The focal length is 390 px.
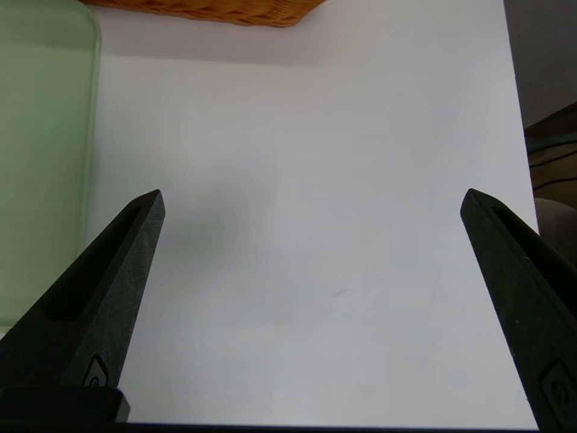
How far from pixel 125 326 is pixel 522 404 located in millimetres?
363

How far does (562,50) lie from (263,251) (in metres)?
0.730

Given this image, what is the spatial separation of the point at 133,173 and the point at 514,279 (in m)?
0.288

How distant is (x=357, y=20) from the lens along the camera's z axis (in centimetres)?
38.8

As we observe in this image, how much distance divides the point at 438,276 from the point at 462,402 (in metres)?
0.103

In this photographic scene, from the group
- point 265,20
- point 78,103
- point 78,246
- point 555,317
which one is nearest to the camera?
point 555,317

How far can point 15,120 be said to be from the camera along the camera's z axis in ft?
0.989

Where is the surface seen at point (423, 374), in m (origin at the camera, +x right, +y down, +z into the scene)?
(0.110, 0.130, 0.321)

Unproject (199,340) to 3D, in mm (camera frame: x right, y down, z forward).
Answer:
(-68, 94, 294)

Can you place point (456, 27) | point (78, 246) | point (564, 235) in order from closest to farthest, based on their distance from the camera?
point (78, 246) → point (456, 27) → point (564, 235)

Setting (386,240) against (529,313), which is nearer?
(529,313)

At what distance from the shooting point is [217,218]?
318 mm

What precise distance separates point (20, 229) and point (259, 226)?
0.181m

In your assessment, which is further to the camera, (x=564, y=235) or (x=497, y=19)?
(x=564, y=235)

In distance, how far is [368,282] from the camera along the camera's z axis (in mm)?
330

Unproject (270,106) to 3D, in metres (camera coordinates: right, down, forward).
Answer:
(-0.016, -0.098, 0.349)

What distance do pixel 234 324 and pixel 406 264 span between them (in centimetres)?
15.5

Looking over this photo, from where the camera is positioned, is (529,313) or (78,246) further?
(78,246)

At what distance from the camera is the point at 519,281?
90mm

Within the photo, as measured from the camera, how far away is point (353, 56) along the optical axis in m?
0.378

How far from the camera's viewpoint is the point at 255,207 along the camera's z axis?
326mm

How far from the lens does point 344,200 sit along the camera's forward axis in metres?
0.342

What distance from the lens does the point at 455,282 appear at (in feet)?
1.130
